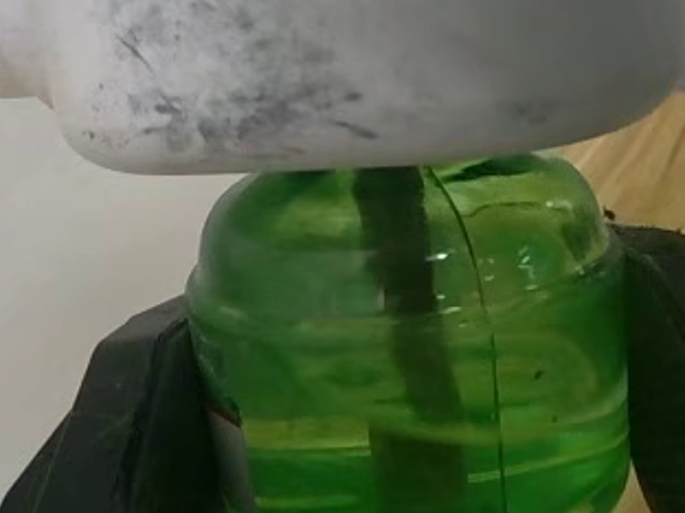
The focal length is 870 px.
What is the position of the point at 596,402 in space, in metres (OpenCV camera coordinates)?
(0.023, 0.013, 0.079)

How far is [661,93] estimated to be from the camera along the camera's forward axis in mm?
64

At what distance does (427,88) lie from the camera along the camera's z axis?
0.186 ft

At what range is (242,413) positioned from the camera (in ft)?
0.257

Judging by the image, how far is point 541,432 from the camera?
7.8cm

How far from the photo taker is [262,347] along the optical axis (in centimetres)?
7.6

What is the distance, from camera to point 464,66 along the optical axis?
0.186ft

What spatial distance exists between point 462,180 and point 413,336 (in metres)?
0.014

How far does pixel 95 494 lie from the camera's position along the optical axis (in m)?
0.065

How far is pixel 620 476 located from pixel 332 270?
0.119 feet

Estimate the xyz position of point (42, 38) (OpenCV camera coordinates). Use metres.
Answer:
(-0.023, -0.016, 0.064)

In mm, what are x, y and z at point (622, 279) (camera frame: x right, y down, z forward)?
(27, 2, 82)

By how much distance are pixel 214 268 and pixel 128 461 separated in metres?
0.021

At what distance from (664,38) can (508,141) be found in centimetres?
1.5

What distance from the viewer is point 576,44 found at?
58 mm

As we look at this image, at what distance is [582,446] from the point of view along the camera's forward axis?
3.13 inches

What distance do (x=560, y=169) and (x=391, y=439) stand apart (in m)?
0.030

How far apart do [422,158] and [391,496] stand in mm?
34
